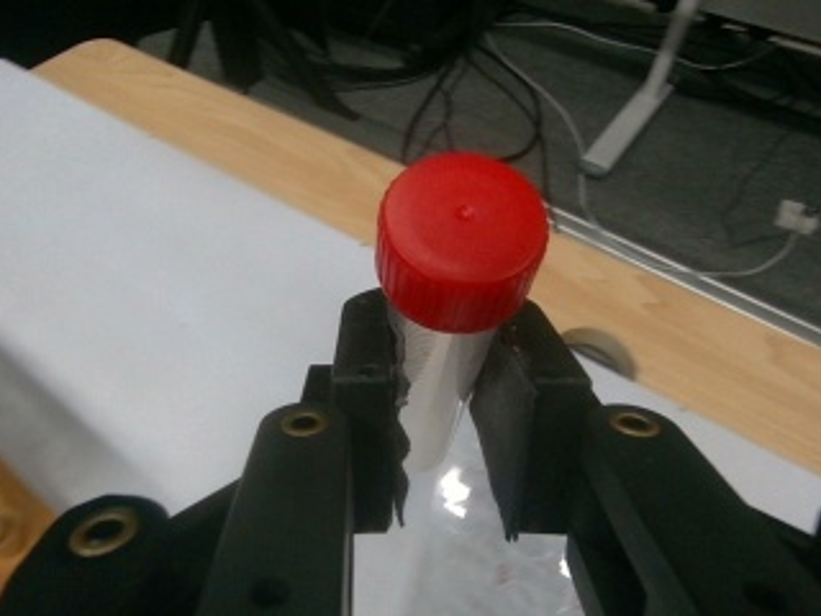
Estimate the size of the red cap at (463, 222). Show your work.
Real size ≈ 1.9 cm
Edges: (452, 332), (471, 156)
Apparent size = √((471 - 452)² + (332 - 156)²) = 177 px
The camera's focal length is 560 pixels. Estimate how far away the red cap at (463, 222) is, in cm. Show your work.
Depth = focal length · real size / apparent size = 560 · 1.9 / 177 = 6.0 cm
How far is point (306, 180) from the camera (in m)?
0.420
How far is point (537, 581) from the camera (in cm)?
22.9
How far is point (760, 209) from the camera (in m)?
1.245
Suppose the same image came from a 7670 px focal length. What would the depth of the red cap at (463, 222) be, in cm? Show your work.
Depth = focal length · real size / apparent size = 7670 · 1.9 / 177 = 82.3 cm
